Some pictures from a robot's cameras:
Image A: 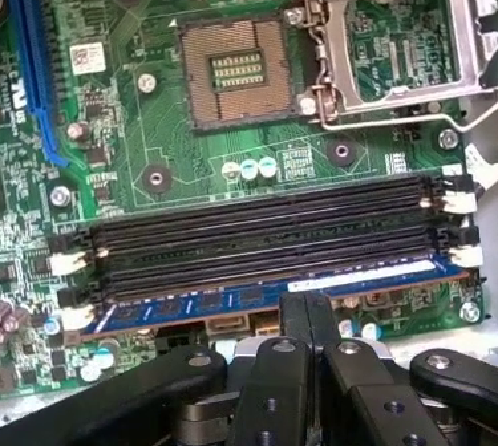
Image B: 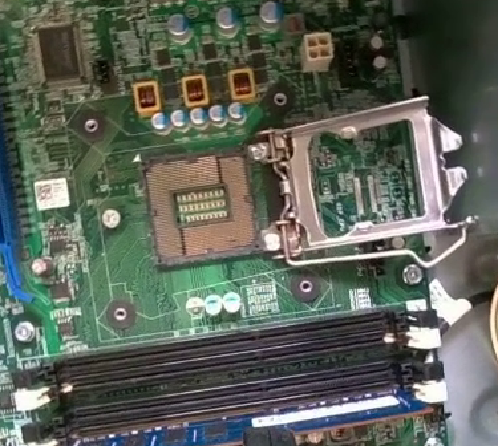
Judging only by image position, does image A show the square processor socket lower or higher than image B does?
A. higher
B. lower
A. higher
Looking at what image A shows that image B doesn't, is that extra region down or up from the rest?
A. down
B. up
A. down
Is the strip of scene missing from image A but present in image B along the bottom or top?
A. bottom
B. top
B. top
